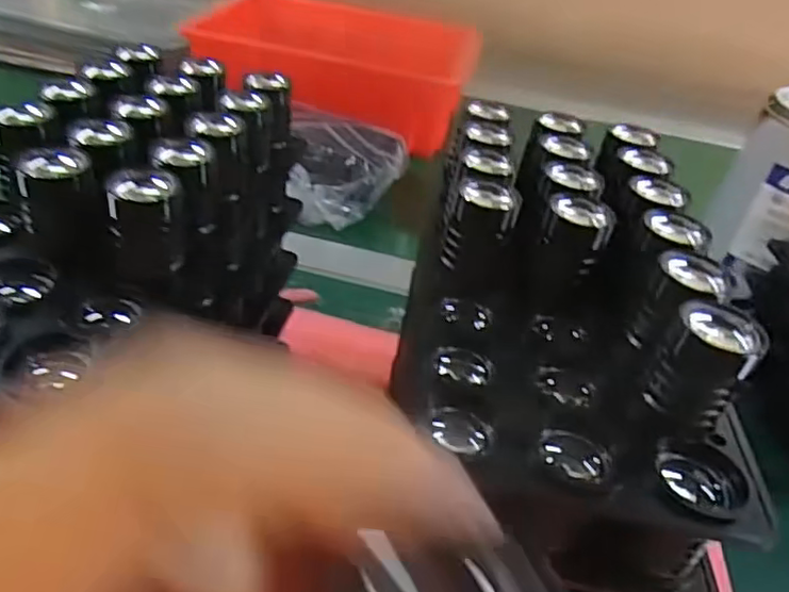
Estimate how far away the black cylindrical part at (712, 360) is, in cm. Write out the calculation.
Edges: (745, 314), (669, 435)
Real span: about 4.0 cm
Span in pixels = sqrt((745 - 669)^2 + (435 - 314)^2) = 143 px
Focal length: about 640 px
Depth = focal length * real span / span in pixels = 640 * 4.0 / 143 = 17.9 cm
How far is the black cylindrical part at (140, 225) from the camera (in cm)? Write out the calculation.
Edges: (140, 167), (151, 283)
Real span: about 3.7 cm
Span in pixels = sqrt((151 - 140)^2 + (283 - 167)^2) = 117 px
Depth = focal length * real span / span in pixels = 640 * 3.7 / 117 = 20.2 cm
